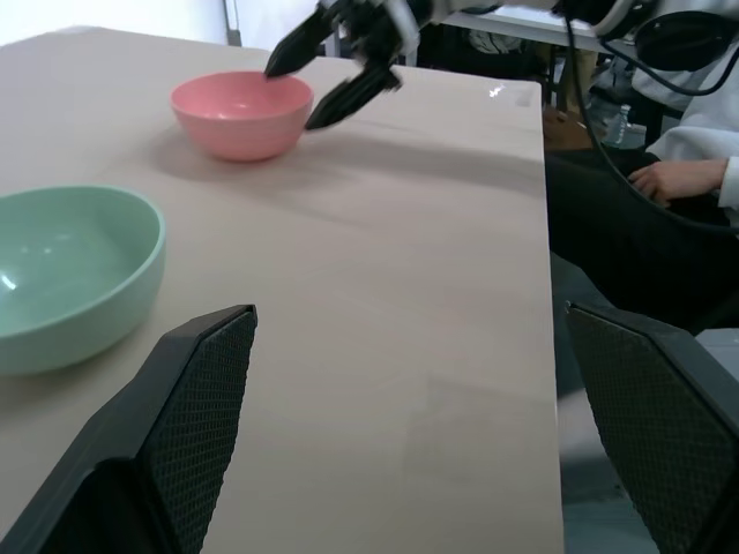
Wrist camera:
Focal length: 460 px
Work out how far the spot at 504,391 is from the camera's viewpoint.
roughly 24.7 centimetres
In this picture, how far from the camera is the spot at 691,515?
roughly 6.3 centimetres
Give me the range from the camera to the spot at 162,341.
roughly 7.8 centimetres
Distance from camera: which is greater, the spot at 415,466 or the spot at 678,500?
the spot at 415,466
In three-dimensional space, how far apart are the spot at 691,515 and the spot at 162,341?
roughly 8.5 centimetres
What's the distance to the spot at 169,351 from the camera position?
roughly 7.4 centimetres
